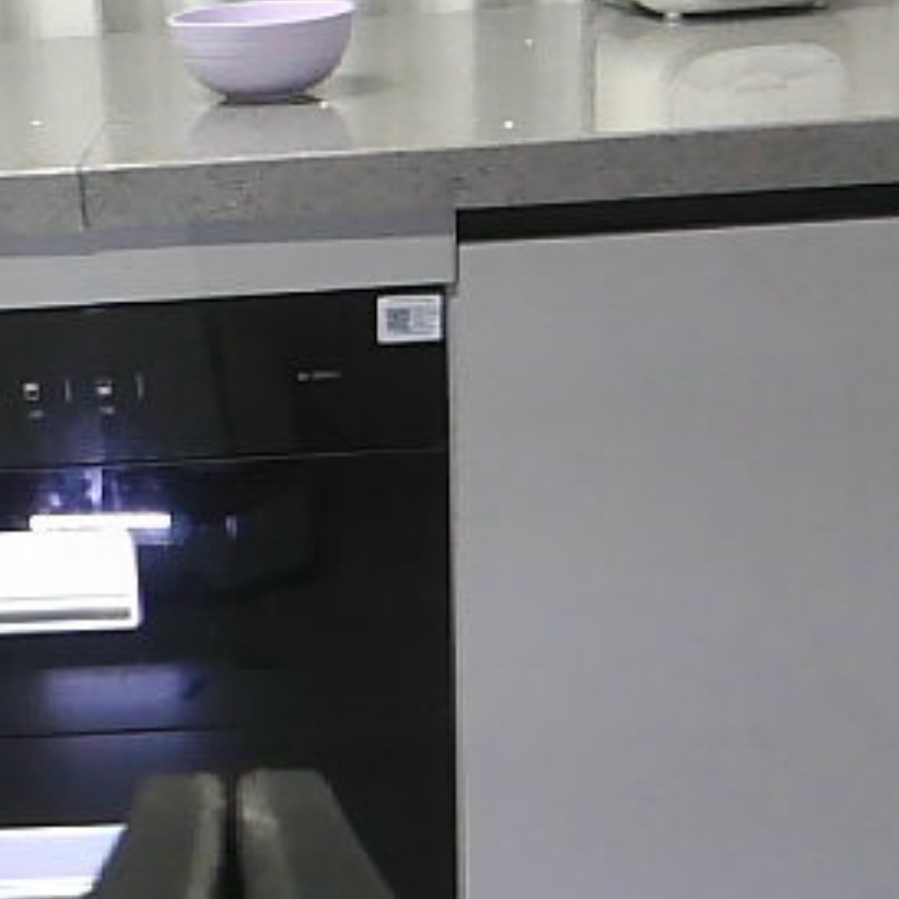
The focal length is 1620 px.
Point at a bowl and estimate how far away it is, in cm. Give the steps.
Pixel: (270, 47)
Endpoints: (183, 54), (343, 46)
Size in the image = sqrt((343 - 183)^2 + (54 - 46)^2) = 160 px
Physical size: about 11.1 cm
Depth = focal length * physical size / size in the image = 1620 * 11.1 / 160 = 112.4 cm
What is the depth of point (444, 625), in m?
1.10
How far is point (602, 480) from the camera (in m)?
1.05
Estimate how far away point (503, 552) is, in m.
1.08
